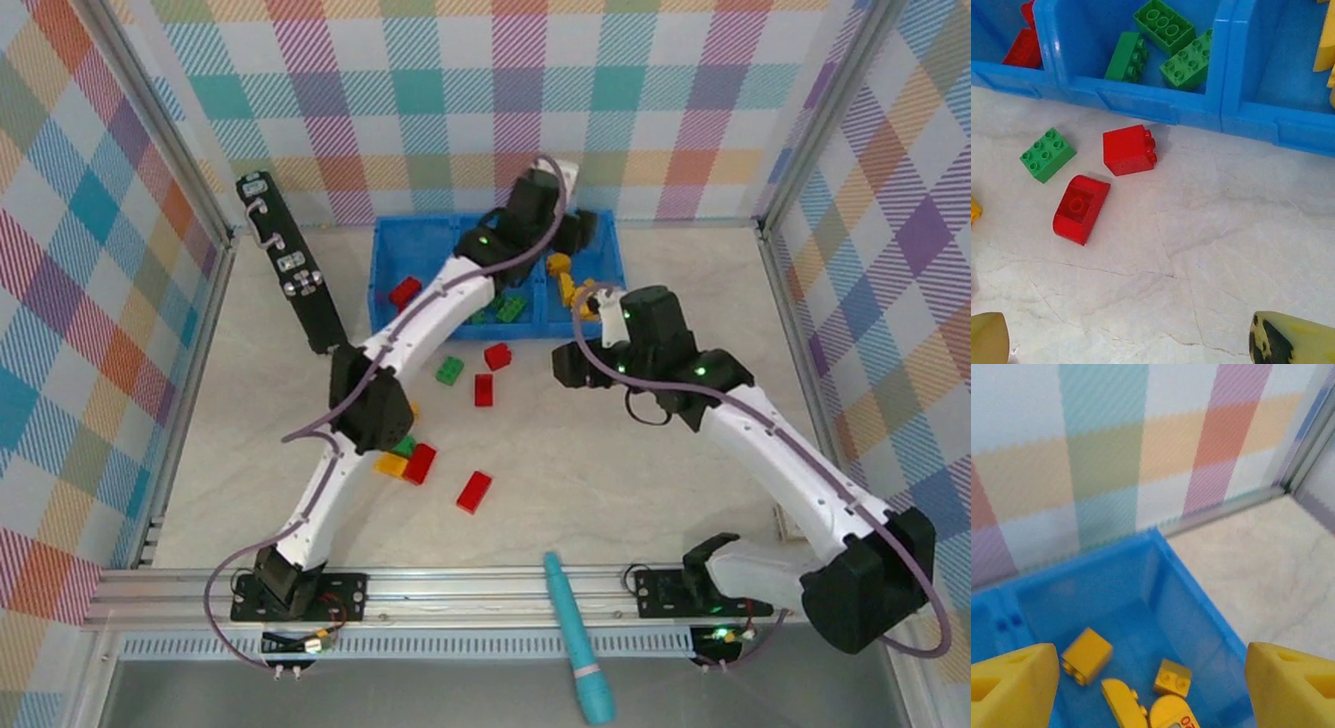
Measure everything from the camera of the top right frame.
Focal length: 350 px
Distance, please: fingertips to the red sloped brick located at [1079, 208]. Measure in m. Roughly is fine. Roughly 0.23 m.
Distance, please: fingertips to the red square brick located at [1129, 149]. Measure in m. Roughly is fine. Roughly 0.23 m.
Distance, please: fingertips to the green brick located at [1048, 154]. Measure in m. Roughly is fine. Roughly 0.28 m.
